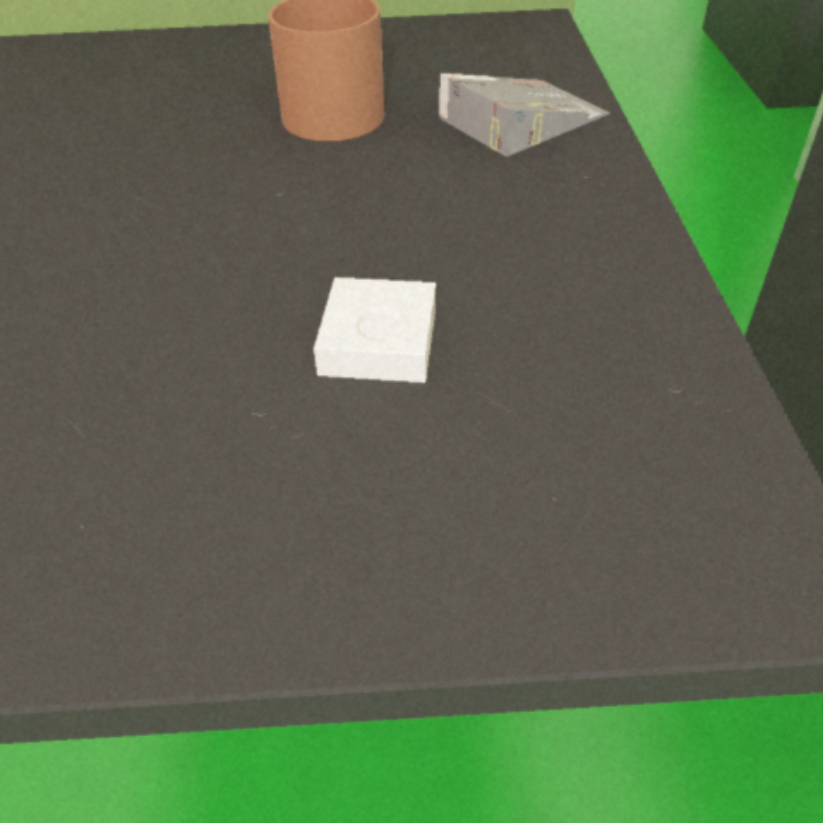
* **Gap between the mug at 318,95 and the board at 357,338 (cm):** 21 centimetres
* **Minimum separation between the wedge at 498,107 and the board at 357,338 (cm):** 19 centimetres
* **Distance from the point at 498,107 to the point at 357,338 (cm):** 26 centimetres
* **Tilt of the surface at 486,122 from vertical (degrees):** 0 deg
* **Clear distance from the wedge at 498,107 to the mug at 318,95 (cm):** 5 centimetres
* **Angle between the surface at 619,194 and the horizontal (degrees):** 0 deg
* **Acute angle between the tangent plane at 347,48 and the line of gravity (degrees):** 0 deg
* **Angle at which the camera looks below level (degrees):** 45 deg
